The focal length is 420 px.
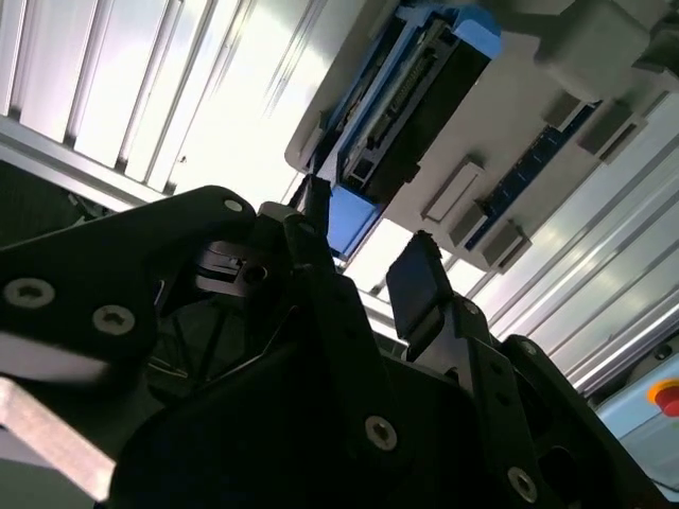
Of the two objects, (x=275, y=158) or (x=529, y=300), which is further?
(x=529, y=300)

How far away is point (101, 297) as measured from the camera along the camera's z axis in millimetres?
66

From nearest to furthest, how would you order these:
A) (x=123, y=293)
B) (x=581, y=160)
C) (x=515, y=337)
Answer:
1. (x=123, y=293)
2. (x=515, y=337)
3. (x=581, y=160)

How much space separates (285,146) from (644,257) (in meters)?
0.329

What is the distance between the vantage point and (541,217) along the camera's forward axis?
345 millimetres

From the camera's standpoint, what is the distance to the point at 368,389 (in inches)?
2.75

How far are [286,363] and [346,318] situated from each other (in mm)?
14

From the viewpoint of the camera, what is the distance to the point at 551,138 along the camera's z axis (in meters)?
0.295

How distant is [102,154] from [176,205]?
280 mm

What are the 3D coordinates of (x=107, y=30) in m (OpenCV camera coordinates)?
(-0.155, -0.150, 0.280)

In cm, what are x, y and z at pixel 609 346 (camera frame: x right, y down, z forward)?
(27.9, 9.6, 42.7)

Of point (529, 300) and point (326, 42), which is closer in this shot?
point (326, 42)

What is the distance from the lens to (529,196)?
0.334m

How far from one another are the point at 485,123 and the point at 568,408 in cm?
24.8

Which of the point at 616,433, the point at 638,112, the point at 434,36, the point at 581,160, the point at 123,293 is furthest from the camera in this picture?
the point at 616,433

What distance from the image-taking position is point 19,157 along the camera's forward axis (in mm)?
321

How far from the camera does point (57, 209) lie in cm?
124.8

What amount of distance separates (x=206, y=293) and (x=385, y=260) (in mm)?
284

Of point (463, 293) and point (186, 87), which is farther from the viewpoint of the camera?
point (463, 293)

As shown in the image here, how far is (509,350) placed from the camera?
0.376 feet

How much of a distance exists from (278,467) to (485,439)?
3.6cm

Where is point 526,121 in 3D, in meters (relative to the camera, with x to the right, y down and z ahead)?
(0.136, -0.095, 0.302)

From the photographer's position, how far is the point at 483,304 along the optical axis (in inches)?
15.77
